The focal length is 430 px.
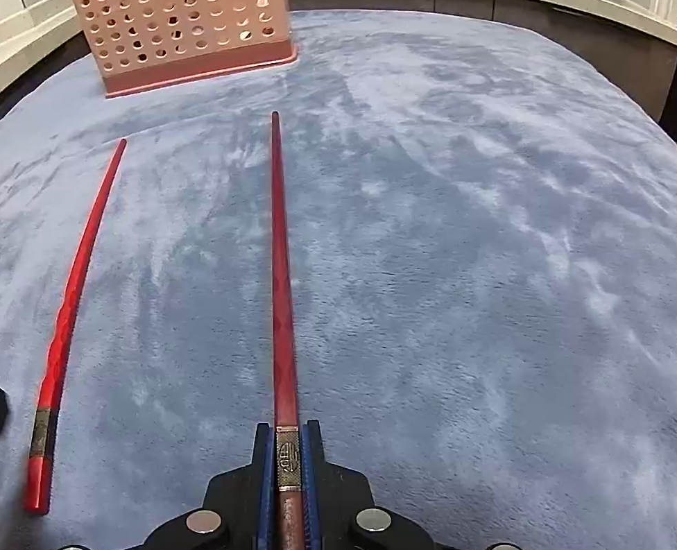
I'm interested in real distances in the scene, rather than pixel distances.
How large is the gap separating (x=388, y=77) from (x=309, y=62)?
76mm

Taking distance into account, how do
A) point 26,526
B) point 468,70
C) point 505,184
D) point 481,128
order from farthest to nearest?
point 468,70, point 481,128, point 505,184, point 26,526

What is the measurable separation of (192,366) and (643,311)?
0.18 metres

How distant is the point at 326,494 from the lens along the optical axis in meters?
0.08

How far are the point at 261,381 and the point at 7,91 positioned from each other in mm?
647

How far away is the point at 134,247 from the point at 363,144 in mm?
130

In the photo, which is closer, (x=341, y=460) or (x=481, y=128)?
(x=341, y=460)

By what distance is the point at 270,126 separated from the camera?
248 mm

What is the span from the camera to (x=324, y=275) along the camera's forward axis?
168 mm

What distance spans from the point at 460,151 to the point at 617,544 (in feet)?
0.64

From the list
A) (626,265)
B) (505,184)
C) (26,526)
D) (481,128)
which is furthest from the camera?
(481,128)

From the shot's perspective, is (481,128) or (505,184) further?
(481,128)

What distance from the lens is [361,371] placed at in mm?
138

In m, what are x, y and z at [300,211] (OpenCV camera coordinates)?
(-0.017, -0.029, 0.194)

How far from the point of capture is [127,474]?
11.5cm

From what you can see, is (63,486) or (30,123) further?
(30,123)

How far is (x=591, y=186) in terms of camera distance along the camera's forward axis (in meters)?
0.20

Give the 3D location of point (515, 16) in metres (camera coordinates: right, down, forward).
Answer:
(0.365, -0.528, 0.699)

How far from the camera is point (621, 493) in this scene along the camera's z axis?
101 millimetres

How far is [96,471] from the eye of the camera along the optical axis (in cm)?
11.4

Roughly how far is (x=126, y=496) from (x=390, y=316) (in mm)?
109

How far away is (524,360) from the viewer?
136 millimetres

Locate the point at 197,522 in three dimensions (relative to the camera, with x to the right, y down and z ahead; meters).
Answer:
(-0.026, 0.046, 0.067)
